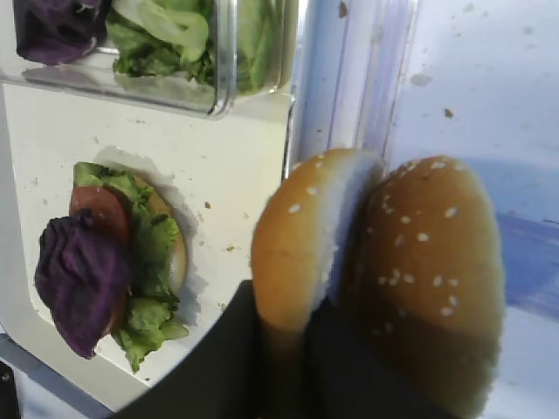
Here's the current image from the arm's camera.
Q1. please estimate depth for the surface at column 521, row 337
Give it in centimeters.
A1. 17.1 centimeters.

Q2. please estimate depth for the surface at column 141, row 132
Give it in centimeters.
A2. 24.4 centimeters.

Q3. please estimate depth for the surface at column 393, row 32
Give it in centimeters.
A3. 16.4 centimeters.

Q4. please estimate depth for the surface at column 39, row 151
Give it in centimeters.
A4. 29.9 centimeters.

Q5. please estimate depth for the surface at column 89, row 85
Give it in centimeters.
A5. 19.7 centimeters.

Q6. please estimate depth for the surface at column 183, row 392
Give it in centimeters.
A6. 6.8 centimeters.

